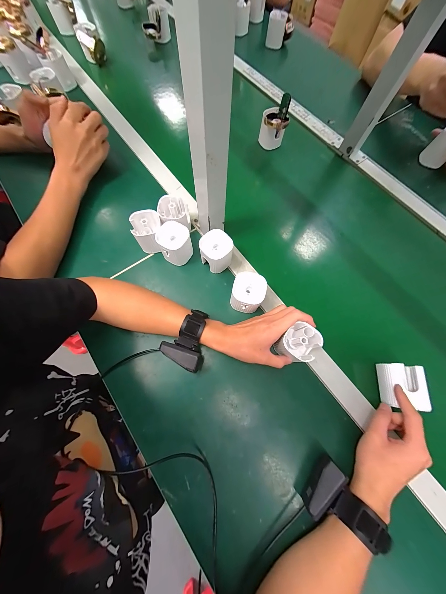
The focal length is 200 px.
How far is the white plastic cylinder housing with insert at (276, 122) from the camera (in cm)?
47.6
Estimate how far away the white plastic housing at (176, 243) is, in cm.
38.7
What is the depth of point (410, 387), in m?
0.30
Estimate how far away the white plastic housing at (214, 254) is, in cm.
38.3
